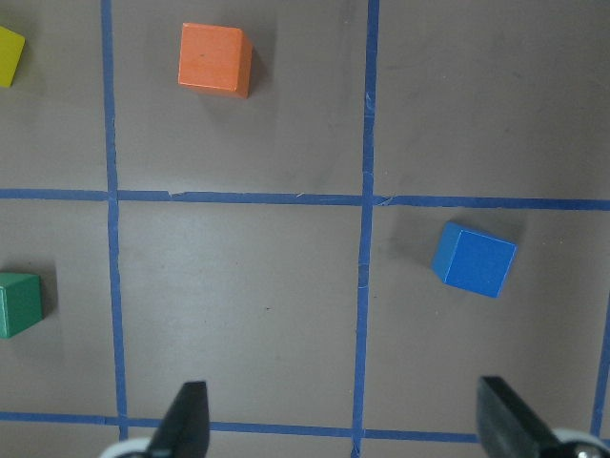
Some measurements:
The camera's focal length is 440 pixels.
The distance between the lens and pixel 361,397 is 44.8 centimeters.
In camera coordinates, pixel 448,116 has a depth of 40.2 centimeters.
Between pixel 554,301 and pixel 448,116, the distance is 20.6 centimeters.
From the lens, pixel 456,387 is about 44.2 centimeters away.
The range from the camera to pixel 160,74 is 40.9 centimeters.
